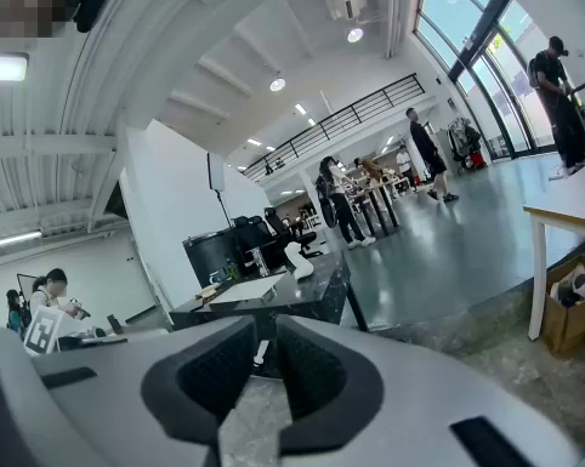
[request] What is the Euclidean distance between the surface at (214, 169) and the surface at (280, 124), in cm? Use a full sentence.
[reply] Measured point to point, the surface at (214, 169) and the surface at (280, 124) are 721.8 centimetres apart.
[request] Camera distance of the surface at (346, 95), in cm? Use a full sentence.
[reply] Relative to the camera, the surface at (346, 95) sits at a depth of 555.3 centimetres.
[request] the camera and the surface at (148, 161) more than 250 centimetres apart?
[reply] Nope.
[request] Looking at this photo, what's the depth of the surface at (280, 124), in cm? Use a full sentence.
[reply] Seen from the camera, the surface at (280, 124) lies at a depth of 756.2 centimetres.
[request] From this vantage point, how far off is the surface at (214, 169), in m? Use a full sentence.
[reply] The z-distance from the camera to the surface at (214, 169) is 1.760 metres.
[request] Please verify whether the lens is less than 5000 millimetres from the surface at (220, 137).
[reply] Nope.
